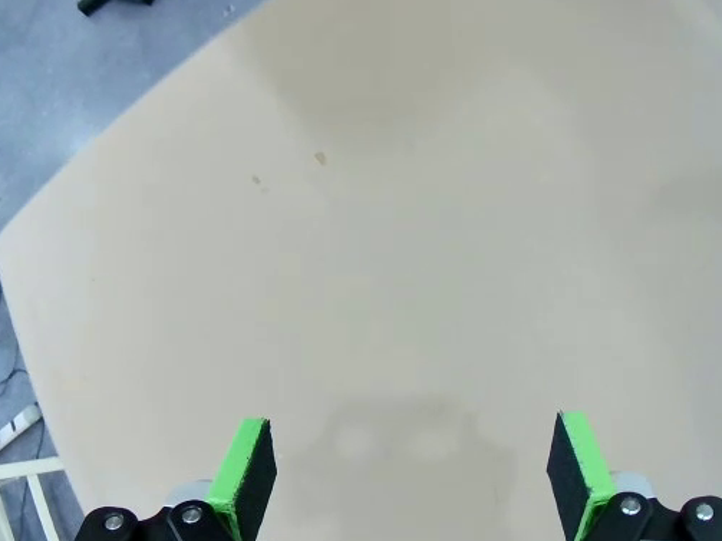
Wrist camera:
I'd like the distance from the camera to the spot at pixel (416,85).
(a) 19.7 cm
(b) 9.6 cm
(c) 4.7 cm
(d) 40.4 cm
(d)
For this image, determine the depth of the spot at pixel (5,322).
(a) 231.3 cm
(b) 160.0 cm
(b)
How far away does the spot at pixel (16,327) sit from the point where this was shot?
(a) 103.9 cm
(b) 502.5 cm
(c) 47.3 cm
(d) 228.5 cm
(c)
How far does the spot at pixel (135,303) lie from the point of view of this shot?
(a) 43.5 cm
(b) 93.5 cm
(c) 20.3 cm
(a)
Depth estimate for the spot at pixel (399,455), please.
(a) 69.8 cm
(b) 18.3 cm
(c) 35.7 cm
(d) 136.3 cm
(c)
How far is the spot at pixel (135,303) away from the spot at pixel (416,85)?
(a) 14.2 cm
(b) 30.9 cm
(b)
hey which is further back, the spot at pixel (665,332) or the spot at pixel (236,15)
(a) the spot at pixel (665,332)
(b) the spot at pixel (236,15)
(b)
